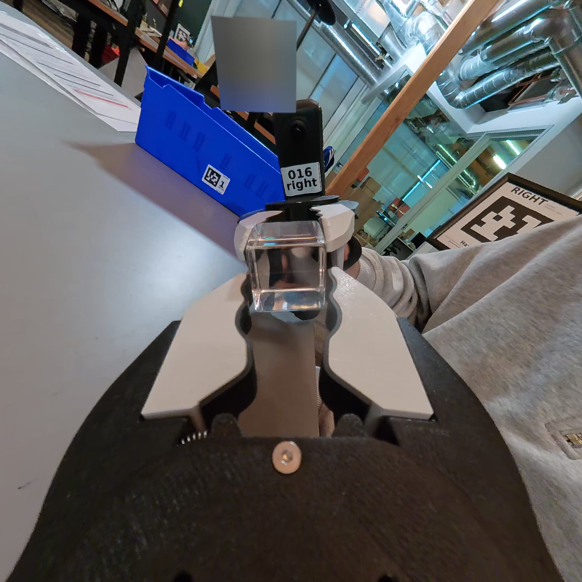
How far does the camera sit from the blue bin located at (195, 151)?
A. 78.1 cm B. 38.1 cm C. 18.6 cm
B

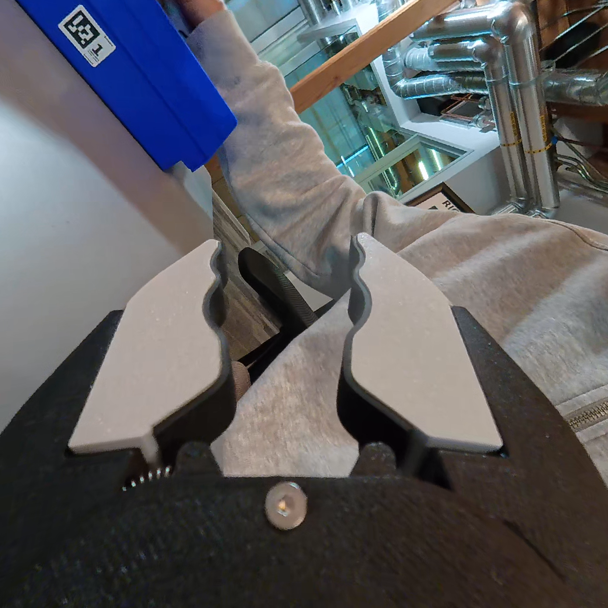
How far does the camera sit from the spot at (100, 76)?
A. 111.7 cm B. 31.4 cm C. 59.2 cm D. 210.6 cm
B

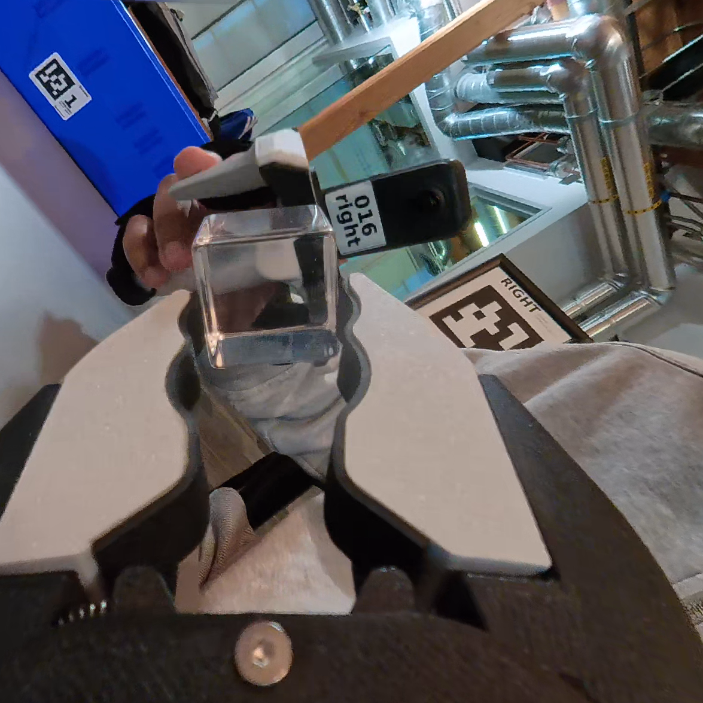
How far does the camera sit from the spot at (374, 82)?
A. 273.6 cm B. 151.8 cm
A

